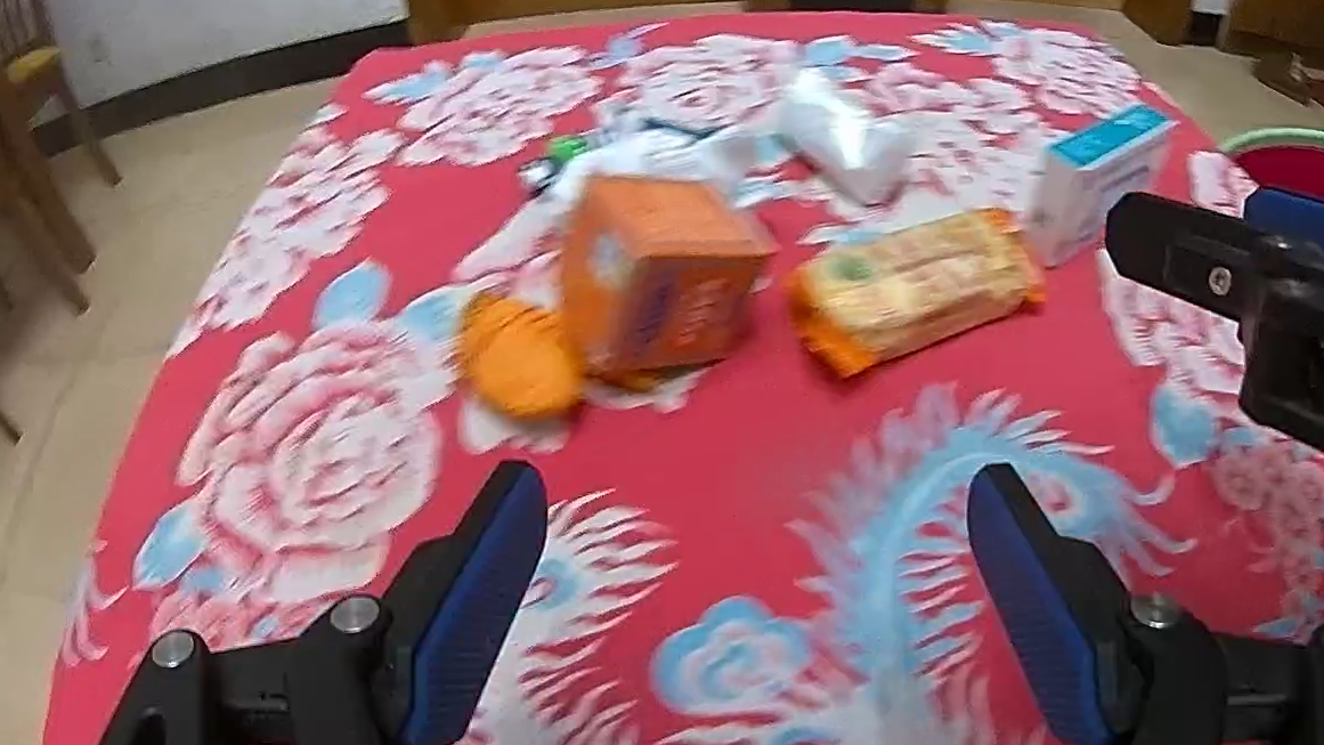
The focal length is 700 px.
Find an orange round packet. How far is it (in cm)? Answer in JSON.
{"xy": [520, 363], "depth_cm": 20.0}
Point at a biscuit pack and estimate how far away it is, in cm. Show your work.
Pixel: (917, 289)
Opposite edges: (892, 231), (936, 344)
Size in pixels = sqrt((936 - 892)^2 + (344 - 231)^2) = 121 px
Actual size: about 4.3 cm
Depth = focal length * actual size / size in pixels = 700 * 4.3 / 121 = 24.9 cm
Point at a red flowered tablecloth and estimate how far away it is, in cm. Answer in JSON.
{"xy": [729, 515], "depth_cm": 19.0}
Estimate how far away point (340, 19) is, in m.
1.48
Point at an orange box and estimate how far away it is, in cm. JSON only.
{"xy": [660, 275], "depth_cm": 19.3}
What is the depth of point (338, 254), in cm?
26.5
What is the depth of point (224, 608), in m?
0.15
